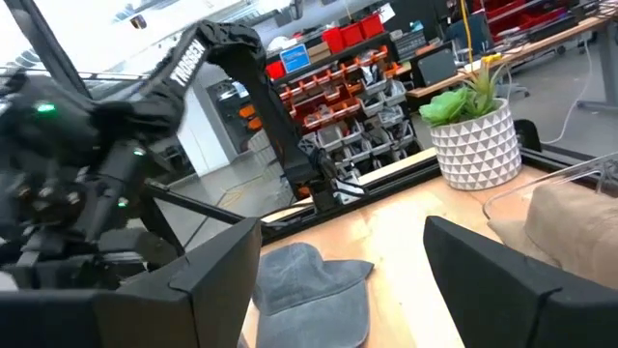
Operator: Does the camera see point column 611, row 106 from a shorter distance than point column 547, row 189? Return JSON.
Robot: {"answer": false}
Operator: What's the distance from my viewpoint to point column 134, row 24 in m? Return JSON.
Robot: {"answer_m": 3.88}
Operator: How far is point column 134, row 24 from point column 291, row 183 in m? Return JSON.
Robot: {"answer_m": 4.36}
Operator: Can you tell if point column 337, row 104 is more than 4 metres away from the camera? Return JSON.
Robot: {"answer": false}
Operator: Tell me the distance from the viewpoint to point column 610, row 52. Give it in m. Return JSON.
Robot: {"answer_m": 2.18}
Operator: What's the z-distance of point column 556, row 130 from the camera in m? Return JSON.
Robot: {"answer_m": 2.42}
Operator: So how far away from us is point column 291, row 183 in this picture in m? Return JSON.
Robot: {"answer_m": 0.63}
